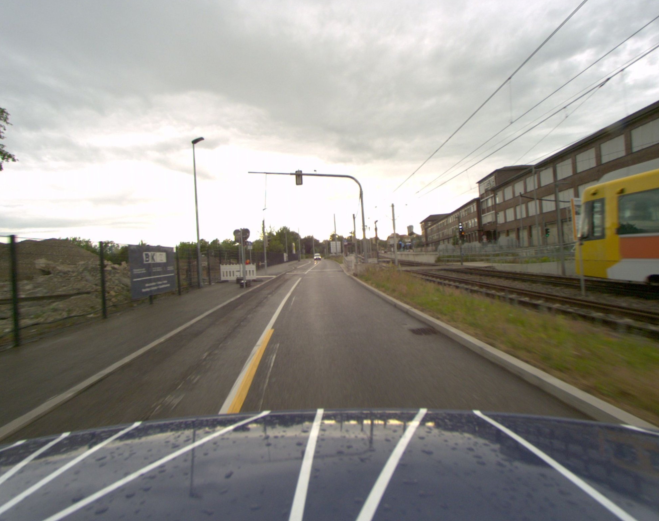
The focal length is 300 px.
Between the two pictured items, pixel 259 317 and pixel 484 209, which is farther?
pixel 484 209

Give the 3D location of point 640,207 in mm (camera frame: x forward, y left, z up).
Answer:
(10593, -10468, 1803)

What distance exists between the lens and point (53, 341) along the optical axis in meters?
6.42

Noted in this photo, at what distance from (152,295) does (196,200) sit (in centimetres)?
745

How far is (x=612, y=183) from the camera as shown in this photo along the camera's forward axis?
9621 mm

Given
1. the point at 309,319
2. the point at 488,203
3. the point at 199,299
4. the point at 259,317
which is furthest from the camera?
the point at 488,203

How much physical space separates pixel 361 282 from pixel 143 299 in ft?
33.4

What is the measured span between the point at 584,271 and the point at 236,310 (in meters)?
11.6

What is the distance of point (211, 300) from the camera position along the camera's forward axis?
37.7 ft

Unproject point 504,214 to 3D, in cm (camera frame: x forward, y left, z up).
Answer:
(6600, -3703, 975)

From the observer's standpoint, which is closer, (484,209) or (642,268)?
(642,268)

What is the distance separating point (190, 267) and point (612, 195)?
16061 millimetres

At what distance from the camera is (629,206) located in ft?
34.7

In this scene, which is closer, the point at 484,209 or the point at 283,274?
the point at 283,274

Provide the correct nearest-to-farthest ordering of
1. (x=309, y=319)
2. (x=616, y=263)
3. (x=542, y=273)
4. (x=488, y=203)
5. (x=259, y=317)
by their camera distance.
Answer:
(x=309, y=319), (x=259, y=317), (x=616, y=263), (x=542, y=273), (x=488, y=203)

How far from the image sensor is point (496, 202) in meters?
68.7

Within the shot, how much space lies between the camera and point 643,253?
8.52 m

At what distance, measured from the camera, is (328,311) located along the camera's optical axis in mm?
9156

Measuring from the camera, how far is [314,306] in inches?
385

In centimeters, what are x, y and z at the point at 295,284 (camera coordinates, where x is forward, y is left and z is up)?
(1688, 192, -134)

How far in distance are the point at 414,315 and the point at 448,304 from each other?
171 cm

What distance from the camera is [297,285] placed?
1629 centimetres

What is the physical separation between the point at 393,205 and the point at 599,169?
1102 inches
